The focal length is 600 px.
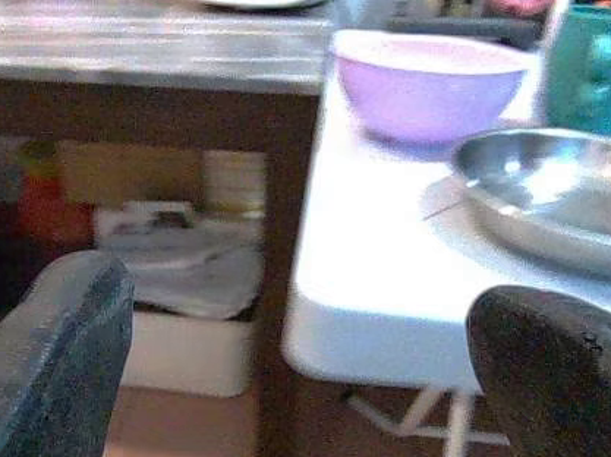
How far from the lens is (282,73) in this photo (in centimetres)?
63.8

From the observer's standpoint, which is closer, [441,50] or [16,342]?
[16,342]

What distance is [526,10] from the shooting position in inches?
34.37

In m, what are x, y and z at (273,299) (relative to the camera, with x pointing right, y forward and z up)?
(-0.044, 0.808, -0.097)

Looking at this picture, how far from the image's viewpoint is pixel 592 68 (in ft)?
1.385

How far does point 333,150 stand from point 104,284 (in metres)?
0.363

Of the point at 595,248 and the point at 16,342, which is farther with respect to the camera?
the point at 595,248

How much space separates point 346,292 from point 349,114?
281 millimetres

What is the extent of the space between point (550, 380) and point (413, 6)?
128.5 cm

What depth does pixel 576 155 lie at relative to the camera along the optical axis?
1.286 feet

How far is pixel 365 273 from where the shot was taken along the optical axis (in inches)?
11.29

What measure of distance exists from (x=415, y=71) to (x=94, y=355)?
354 millimetres

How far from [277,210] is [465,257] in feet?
1.478

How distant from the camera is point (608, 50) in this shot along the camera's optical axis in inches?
16.36

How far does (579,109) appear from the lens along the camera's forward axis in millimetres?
439

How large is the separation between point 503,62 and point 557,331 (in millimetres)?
429

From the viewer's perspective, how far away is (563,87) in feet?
1.480

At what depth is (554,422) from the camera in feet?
0.265

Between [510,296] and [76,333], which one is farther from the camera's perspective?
[510,296]

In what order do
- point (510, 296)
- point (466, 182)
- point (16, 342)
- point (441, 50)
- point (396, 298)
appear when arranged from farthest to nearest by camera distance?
point (441, 50) → point (466, 182) → point (396, 298) → point (510, 296) → point (16, 342)

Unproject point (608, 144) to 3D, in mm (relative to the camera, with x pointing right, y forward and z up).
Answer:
(190, 387, 53)

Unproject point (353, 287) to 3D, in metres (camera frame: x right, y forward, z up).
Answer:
(0.022, 0.274, -0.027)

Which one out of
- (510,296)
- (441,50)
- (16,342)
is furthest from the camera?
(441,50)
